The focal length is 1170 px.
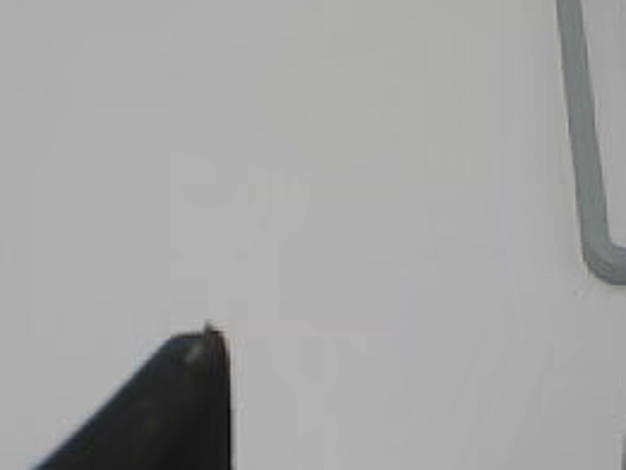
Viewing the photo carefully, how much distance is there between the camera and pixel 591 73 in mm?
432

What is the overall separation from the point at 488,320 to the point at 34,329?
14.3cm

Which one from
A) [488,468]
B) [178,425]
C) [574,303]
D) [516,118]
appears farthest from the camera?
[516,118]

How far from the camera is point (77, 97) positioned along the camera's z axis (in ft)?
1.445

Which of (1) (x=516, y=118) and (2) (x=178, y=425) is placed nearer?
(2) (x=178, y=425)

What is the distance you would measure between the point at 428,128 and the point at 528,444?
12.6 cm

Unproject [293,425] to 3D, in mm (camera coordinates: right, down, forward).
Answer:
(-5, 57, 363)

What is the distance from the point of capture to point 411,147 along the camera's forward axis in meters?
0.422

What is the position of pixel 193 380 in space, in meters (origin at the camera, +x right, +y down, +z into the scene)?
(-0.010, 0.013, 0.107)

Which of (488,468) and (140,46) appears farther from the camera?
(140,46)

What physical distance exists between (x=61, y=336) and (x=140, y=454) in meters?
0.296

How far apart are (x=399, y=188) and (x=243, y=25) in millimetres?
100

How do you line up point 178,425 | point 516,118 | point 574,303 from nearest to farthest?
point 178,425 < point 574,303 < point 516,118

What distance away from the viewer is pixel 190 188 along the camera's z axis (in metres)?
0.415

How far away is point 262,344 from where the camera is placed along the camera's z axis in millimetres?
379

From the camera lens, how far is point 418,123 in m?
0.428

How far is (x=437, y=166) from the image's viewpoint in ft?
1.365

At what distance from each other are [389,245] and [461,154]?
0.047 metres

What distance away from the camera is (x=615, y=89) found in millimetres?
427

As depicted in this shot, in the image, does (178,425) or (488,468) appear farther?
(488,468)

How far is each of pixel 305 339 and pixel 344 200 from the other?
0.055 meters

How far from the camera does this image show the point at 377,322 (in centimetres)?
38.1

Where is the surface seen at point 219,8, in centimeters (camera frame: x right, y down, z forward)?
(-3.7, -9.0, 46.6)
